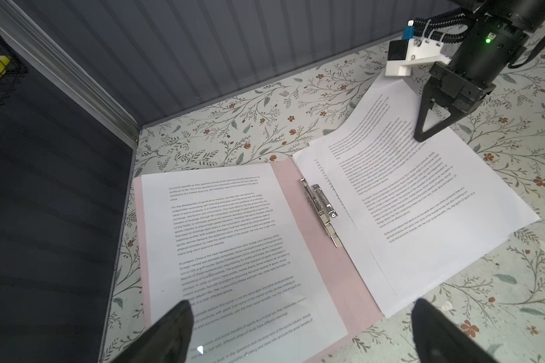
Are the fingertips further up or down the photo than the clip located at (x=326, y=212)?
Down

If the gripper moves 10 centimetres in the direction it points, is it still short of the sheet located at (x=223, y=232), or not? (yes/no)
Yes

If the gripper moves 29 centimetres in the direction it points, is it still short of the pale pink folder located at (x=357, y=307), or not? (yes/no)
No

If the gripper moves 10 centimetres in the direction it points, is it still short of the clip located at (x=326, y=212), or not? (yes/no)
Yes

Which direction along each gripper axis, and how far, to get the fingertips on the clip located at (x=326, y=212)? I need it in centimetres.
Right 4.7 centimetres / down 12.1 centimetres / forward 25.9 centimetres

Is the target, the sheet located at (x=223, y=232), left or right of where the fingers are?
Left

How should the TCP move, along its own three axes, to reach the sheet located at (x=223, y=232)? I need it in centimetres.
Left 11.3 centimetres / down 11.9 centimetres / forward 20.5 centimetres

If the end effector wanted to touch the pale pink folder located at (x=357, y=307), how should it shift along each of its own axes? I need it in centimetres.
Right 8.1 centimetres / down 19.7 centimetres / forward 14.5 centimetres

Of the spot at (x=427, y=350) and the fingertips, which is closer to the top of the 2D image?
The fingertips

